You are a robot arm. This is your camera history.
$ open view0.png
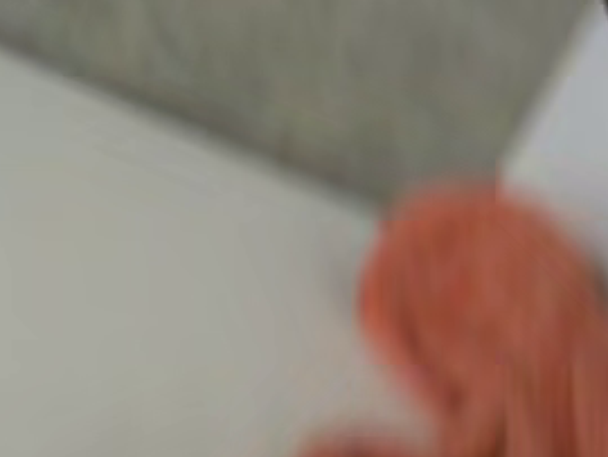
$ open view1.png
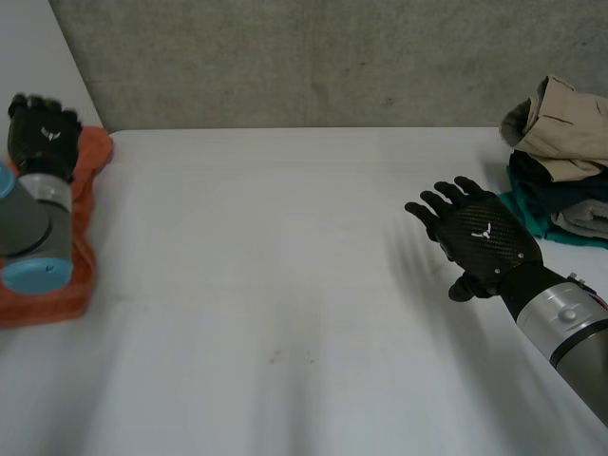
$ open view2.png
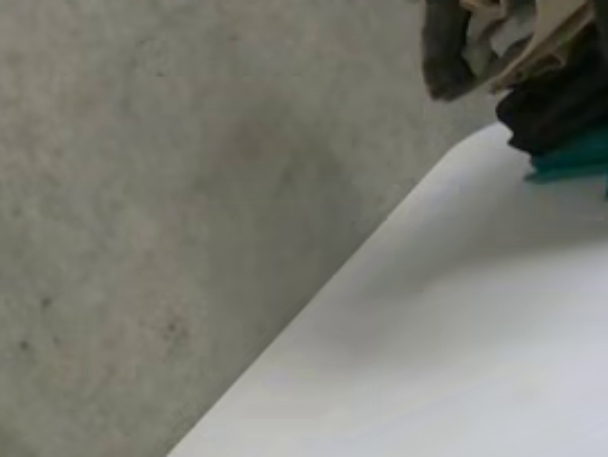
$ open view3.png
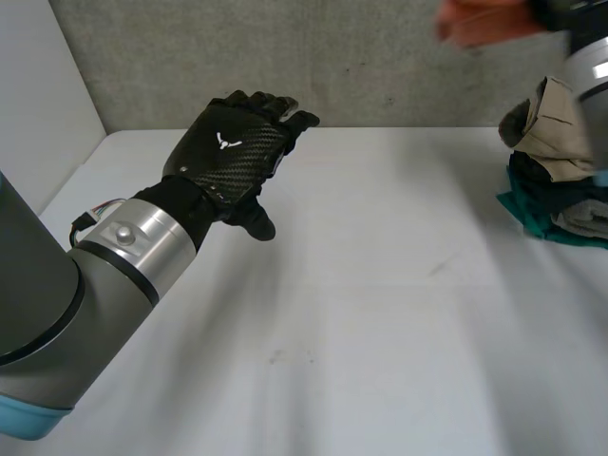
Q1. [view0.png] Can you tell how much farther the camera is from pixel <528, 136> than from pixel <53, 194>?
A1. Around 90 mm

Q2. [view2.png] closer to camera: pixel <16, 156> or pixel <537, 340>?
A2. Pixel <537, 340>

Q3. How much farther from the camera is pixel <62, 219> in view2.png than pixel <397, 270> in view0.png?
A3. 310 mm

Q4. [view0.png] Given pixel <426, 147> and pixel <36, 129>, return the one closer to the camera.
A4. Pixel <36, 129>

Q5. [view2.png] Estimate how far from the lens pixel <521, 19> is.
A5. Around 639 mm

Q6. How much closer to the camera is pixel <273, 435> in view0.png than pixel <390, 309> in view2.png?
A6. 276 mm

